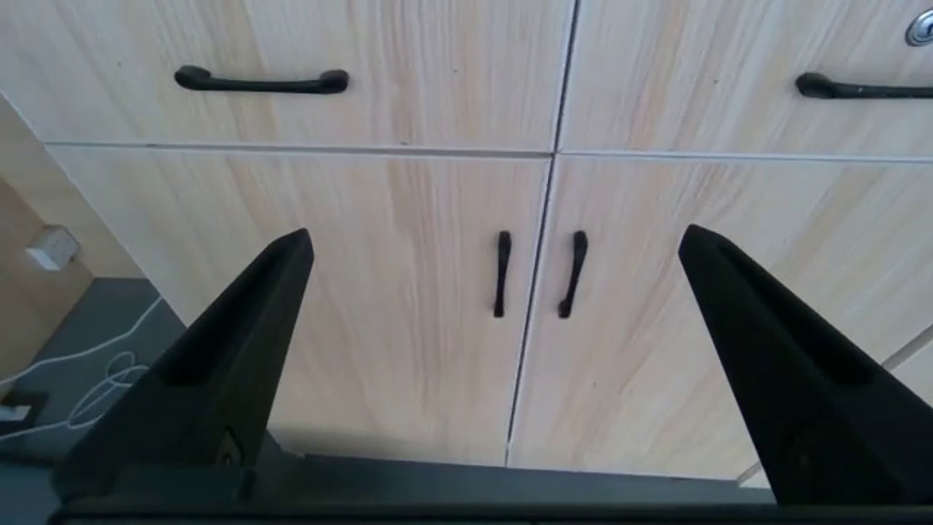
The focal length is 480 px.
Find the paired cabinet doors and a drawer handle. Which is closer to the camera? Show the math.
Paired cabinet doors: at (436, 336), depth ≈ 60.9 cm
Drawer handle: at (263, 86), depth ≈ 35.2 cm
Depths: 35.2 < 60.9
Answer: drawer handle
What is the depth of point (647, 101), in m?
0.37
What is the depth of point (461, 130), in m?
0.39
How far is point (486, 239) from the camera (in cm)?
48.0
